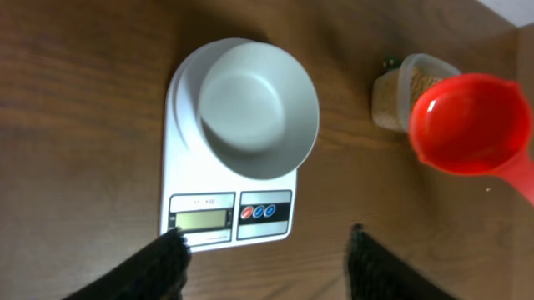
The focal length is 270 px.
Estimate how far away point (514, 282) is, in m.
0.733
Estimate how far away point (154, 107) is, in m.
0.268
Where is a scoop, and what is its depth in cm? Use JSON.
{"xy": [469, 124], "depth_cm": 18.2}
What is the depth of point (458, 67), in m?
0.573
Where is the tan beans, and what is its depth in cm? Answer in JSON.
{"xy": [421, 80], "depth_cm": 40.6}
